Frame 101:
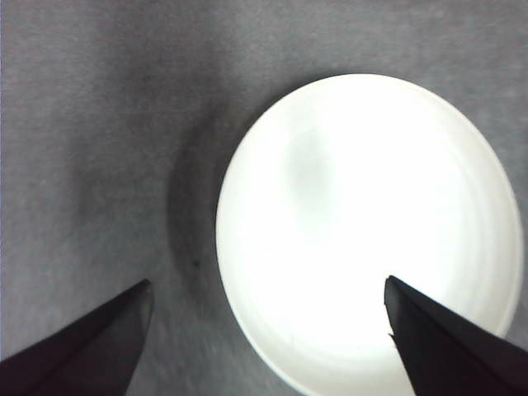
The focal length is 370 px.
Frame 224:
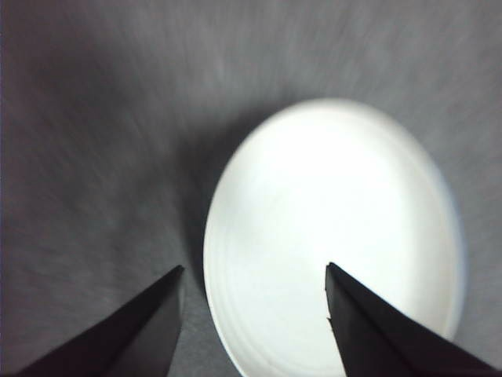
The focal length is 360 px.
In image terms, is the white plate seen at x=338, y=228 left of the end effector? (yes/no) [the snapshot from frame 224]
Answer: No.
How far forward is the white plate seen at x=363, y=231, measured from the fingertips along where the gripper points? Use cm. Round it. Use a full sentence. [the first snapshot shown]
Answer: The approach-axis offset between the TCP and the white plate seen at x=363, y=231 is 13 cm.
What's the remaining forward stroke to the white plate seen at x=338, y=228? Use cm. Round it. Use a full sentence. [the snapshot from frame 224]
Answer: Along the tool axis, the white plate seen at x=338, y=228 sits beyond the tool tip by 13 cm.
